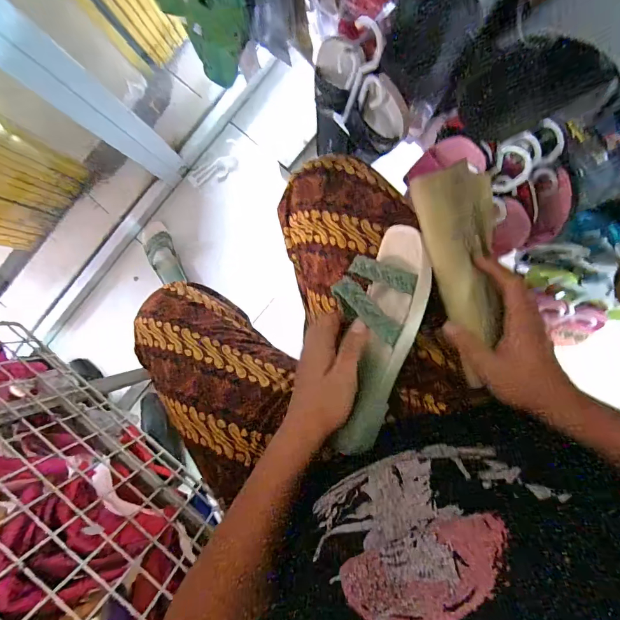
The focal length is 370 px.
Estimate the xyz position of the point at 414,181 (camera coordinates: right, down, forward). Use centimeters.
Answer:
(8.8, -10.8, 31.5)

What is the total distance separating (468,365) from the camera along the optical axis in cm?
35.2

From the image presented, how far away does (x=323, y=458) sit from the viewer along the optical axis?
33.7 centimetres

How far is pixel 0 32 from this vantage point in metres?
0.484

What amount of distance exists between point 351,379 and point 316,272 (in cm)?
16.9

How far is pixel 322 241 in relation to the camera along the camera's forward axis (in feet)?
1.522

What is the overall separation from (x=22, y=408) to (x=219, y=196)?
65.4 cm

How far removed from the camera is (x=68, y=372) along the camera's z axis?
74.5cm

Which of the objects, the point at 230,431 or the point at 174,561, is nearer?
the point at 230,431

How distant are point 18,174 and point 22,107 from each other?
0.174m

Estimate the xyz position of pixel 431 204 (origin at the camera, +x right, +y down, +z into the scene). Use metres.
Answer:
(0.103, -0.090, 0.319)

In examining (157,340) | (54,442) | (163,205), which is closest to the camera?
(157,340)

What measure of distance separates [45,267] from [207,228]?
468 mm

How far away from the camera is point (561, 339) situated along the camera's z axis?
61.6 cm

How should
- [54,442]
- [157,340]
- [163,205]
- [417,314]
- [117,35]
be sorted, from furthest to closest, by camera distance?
[163,205]
[117,35]
[54,442]
[157,340]
[417,314]

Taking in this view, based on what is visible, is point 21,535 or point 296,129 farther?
point 296,129

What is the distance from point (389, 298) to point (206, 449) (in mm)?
279

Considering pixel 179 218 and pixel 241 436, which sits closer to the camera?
pixel 241 436

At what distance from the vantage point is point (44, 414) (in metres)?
0.607

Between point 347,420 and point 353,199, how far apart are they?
262 mm

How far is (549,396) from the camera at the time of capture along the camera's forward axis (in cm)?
33.0

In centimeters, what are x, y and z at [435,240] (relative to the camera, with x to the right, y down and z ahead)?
(11.1, -6.1, 33.0)

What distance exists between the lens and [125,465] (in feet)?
2.182
